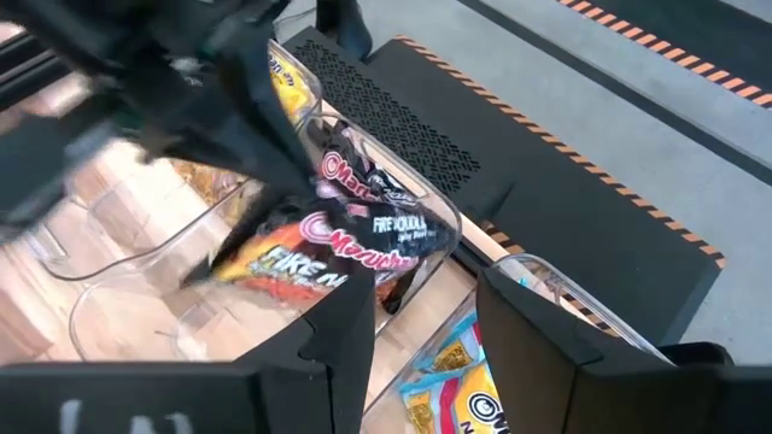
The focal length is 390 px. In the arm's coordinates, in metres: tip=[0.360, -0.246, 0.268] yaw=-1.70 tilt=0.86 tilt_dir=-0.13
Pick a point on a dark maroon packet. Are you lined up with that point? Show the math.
Dark maroon packet: pixel (363, 235)
Going straight down, the gripper lands at: (401, 385)
Gap right in the picture ~ -0.032 m
Gap up in the picture ~ 0.096 m
Picture right, in the arm's axes = (cos(yaw), sin(yaw)) = (cos(-1.70), sin(-1.70)) = (-0.129, -0.992)
Picture up, in the arm's axes = (-sin(yaw), cos(yaw)) = (0.992, -0.129)
Move = gap right * picture right + gap up * picture up = -0.032 * (-0.129, -0.992) + 0.096 * (0.992, -0.129) = (0.099, 0.019) m
Target = tip + move = (0.360, -0.246) + (0.099, 0.019) = (0.459, -0.227) m
Distance to move = sqrt(0.099**2 + 0.019**2) = 0.101 m
Lined up (within 0.02 m)? 0.101 >= 0.02, so no
